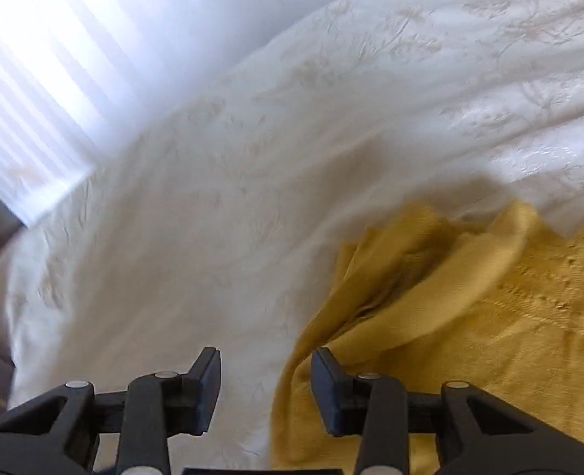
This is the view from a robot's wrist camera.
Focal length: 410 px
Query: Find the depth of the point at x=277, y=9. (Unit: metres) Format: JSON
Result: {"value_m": 1.199}
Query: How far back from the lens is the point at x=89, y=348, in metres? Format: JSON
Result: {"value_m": 0.358}
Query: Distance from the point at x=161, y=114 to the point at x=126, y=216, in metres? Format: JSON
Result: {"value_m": 0.885}
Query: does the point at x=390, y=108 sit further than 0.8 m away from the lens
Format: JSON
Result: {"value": false}
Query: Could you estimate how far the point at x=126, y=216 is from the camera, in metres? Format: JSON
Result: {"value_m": 0.465}
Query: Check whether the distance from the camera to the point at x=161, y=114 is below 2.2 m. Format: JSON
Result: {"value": true}
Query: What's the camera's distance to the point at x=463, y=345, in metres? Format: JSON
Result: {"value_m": 0.200}
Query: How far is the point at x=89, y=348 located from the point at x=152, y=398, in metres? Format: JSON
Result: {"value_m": 0.334}
